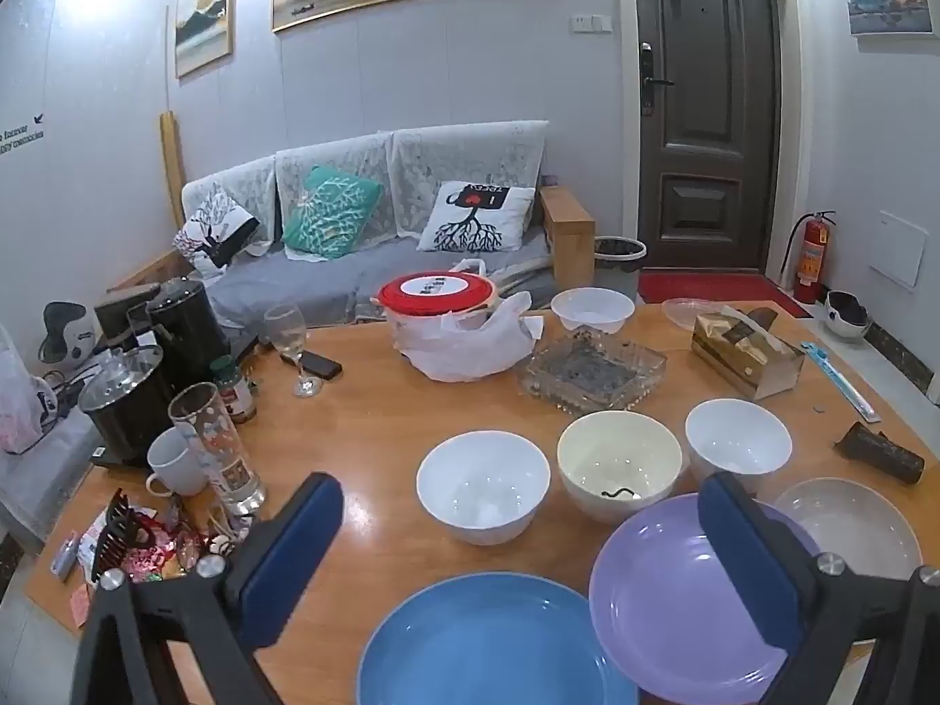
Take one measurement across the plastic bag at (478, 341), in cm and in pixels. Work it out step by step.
Real size ≈ 17.1 cm
Opposite edges: (412, 362), (529, 326)
Size in the image = √((529 − 412)² + (362 − 326)²) = 122 px
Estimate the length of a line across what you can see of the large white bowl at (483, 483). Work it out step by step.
Real size ≈ 11.5 cm
Opposite edges: (429, 453), (534, 512)
Size in the image = √((534 − 429)² + (512 − 453)²) = 120 px
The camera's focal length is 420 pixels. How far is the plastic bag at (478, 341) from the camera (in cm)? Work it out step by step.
Distance = focal length × real size / size in the image = 420 × 17.1 / 122 = 58.9 cm
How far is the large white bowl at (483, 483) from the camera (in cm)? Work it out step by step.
Distance = focal length × real size / size in the image = 420 × 11.5 / 120 = 40.2 cm
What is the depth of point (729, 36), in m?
1.558
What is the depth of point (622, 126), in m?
1.661
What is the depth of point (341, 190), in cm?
152.4
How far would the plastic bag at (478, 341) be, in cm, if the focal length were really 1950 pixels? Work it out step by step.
Distance = focal length × real size / size in the image = 1950 × 17.1 / 122 = 273.3 cm
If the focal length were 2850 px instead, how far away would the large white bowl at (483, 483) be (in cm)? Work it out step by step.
Distance = focal length × real size / size in the image = 2850 × 11.5 / 120 = 273.1 cm
